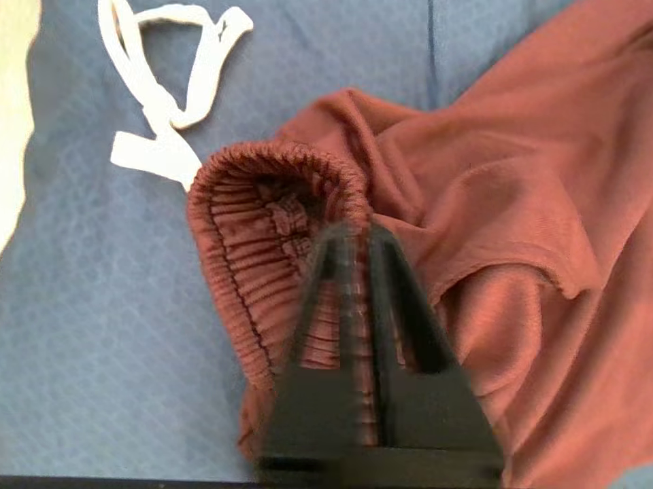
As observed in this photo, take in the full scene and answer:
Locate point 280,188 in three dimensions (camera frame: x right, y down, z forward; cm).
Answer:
(-1.7, -2.0, 15.7)

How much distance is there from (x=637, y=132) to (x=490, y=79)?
0.070 metres

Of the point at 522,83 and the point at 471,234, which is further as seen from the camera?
the point at 522,83

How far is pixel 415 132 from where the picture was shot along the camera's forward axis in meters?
0.185

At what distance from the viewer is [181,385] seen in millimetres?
194

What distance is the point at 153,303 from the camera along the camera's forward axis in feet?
0.619

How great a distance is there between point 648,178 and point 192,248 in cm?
20.0

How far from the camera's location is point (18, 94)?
712 mm

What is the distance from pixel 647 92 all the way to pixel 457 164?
111 mm

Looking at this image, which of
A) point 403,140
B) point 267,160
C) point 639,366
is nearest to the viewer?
point 267,160

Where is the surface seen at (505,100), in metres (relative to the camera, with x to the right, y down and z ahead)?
(0.080, -0.065, 0.201)

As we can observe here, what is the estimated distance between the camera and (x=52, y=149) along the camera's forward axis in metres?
0.195

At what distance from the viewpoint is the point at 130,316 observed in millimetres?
188

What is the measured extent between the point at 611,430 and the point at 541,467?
0.139 ft

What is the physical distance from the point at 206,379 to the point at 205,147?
10.3 centimetres

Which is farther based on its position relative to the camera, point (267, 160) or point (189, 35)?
point (189, 35)

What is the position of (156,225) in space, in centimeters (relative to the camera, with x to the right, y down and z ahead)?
(-7.3, -0.8, 18.7)

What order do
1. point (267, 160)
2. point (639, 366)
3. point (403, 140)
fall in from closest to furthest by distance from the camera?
point (267, 160) → point (403, 140) → point (639, 366)

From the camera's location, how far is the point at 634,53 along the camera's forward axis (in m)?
0.232

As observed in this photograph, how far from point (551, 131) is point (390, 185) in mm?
87

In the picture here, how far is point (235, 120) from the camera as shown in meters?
0.195

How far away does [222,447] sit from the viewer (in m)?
0.202

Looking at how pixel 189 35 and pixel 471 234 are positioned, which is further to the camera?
pixel 189 35
